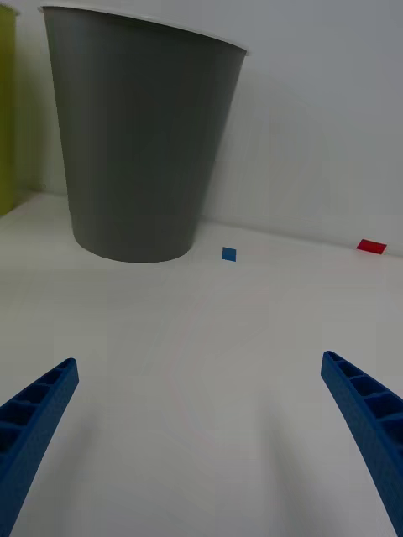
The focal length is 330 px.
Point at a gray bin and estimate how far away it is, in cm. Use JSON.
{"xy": [142, 127], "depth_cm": 30.0}
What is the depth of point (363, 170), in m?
0.482
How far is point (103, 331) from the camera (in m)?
0.274
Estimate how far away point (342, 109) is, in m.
0.443
